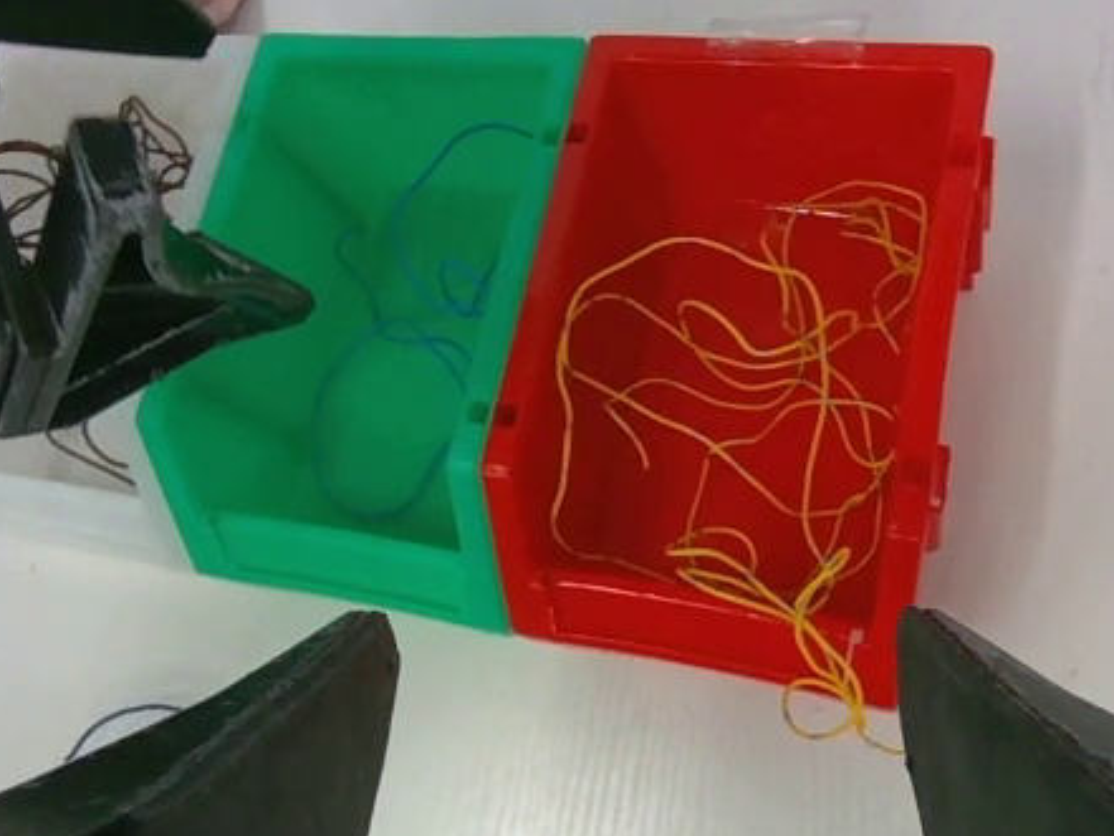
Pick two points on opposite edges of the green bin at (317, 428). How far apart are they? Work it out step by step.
Actual size ≈ 18.0 cm
Edge pixels: (313, 590), (388, 39)
Apparent size = sqrt((388 - 313)^2 + (590 - 39)^2) = 556 px
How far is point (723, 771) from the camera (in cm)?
34.2
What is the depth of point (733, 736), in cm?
34.4
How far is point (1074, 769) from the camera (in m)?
0.088
